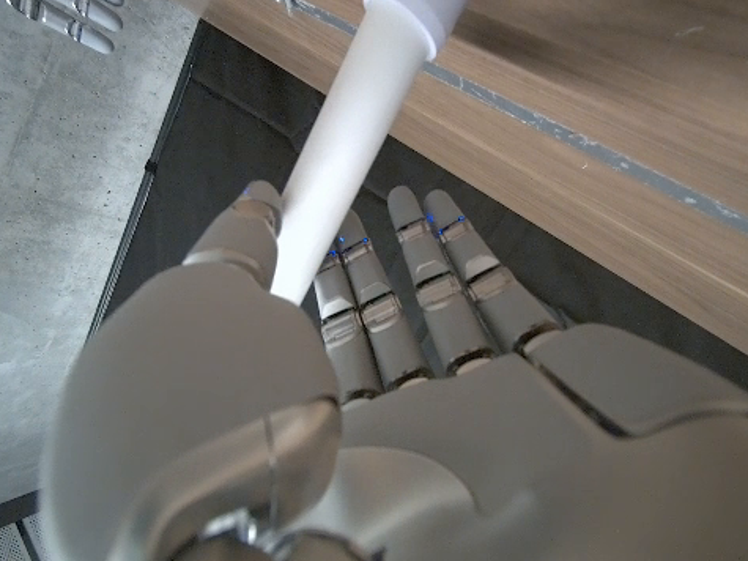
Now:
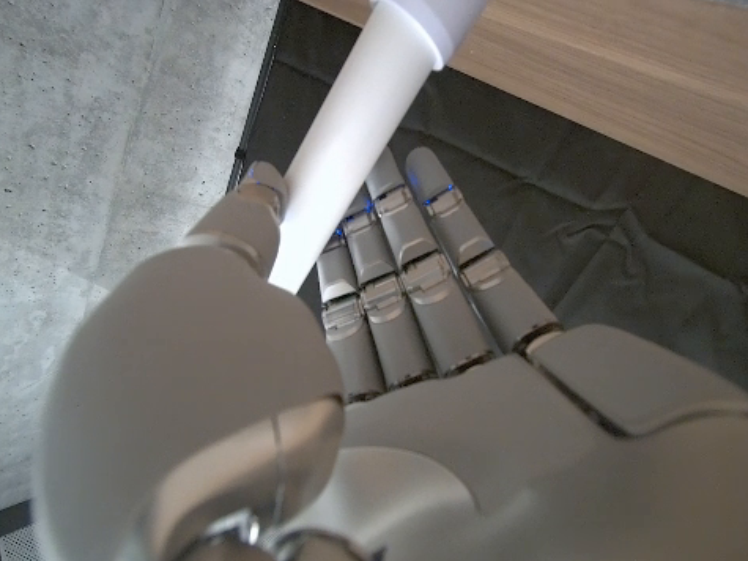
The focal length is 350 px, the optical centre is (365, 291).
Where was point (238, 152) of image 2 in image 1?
[149, 163]
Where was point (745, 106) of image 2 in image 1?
[532, 176]
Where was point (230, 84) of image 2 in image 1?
[143, 96]
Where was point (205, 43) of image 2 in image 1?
[114, 52]
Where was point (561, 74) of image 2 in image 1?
[423, 132]
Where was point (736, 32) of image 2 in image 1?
[504, 125]
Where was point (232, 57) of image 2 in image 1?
[145, 70]
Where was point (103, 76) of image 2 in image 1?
out of view
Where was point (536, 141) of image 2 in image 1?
[417, 182]
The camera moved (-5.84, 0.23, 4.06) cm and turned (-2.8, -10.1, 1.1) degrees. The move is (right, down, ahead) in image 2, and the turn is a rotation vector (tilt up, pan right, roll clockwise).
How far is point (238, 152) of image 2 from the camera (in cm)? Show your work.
Same point in image 1: (149, 163)
Lens distortion: small, but non-square pixels can throw off triangulation
Estimated depth ≈ 87.3 cm
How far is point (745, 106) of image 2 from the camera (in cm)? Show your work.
Same point in image 1: (532, 176)
Lens distortion: small, but non-square pixels can throw off triangulation
Estimated depth ≈ 23.9 cm
